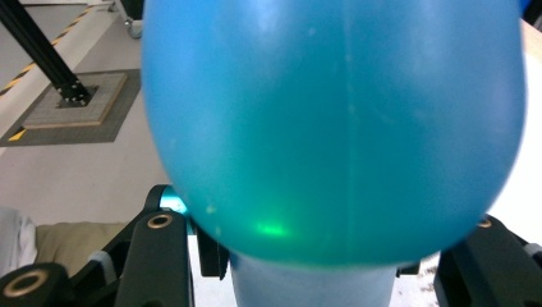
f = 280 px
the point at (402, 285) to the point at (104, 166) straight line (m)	1.24
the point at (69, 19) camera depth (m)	2.11
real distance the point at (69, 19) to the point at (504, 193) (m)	2.77
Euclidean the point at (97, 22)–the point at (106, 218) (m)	1.76
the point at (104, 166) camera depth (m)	1.16
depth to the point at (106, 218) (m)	1.00
